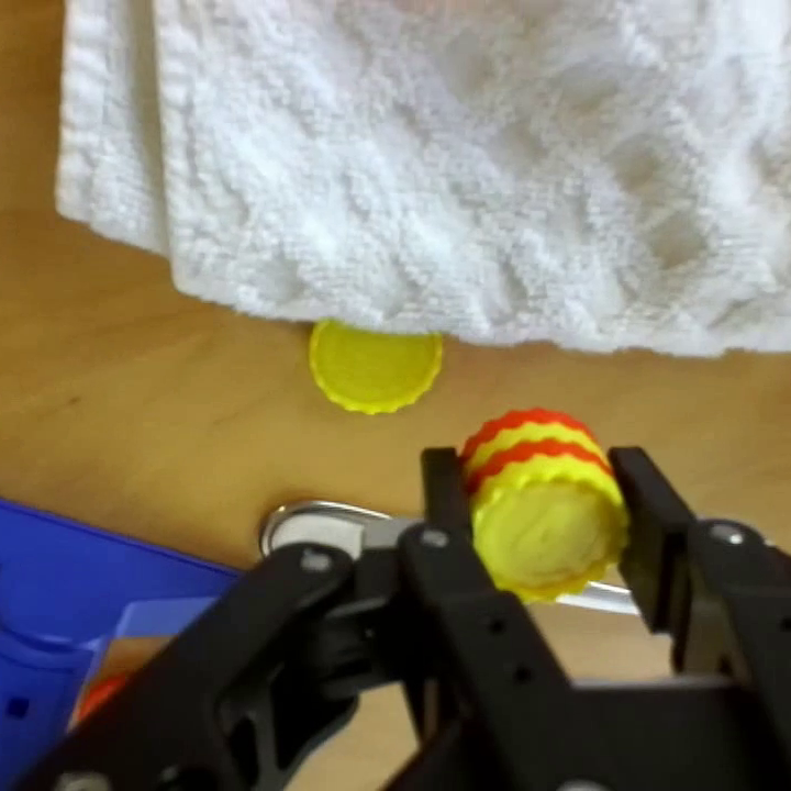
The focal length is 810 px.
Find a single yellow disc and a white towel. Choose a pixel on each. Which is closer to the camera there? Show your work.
Single yellow disc: at (375, 374), depth ≈ 19.4 cm
White towel: at (521, 186), depth ≈ 16.3 cm
Compare the depths: 16.3 < 19.4
Closer to the camera: white towel
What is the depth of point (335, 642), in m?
0.116
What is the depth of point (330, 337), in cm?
18.8
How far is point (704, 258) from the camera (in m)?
0.170
